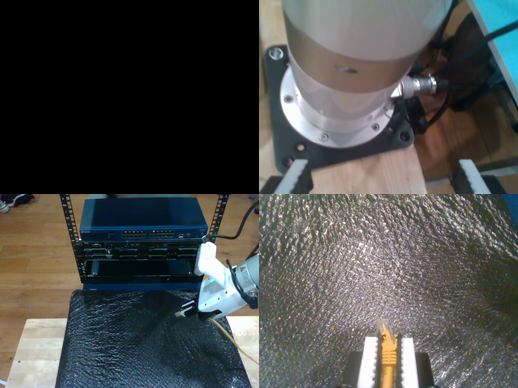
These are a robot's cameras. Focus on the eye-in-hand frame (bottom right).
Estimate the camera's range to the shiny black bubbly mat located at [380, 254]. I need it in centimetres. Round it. 36 cm
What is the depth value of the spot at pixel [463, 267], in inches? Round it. 14 in
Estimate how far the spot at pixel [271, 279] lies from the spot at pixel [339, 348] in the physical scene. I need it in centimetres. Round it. 14 cm
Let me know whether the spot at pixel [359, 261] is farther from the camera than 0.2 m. yes
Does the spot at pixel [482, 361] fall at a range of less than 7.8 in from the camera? no
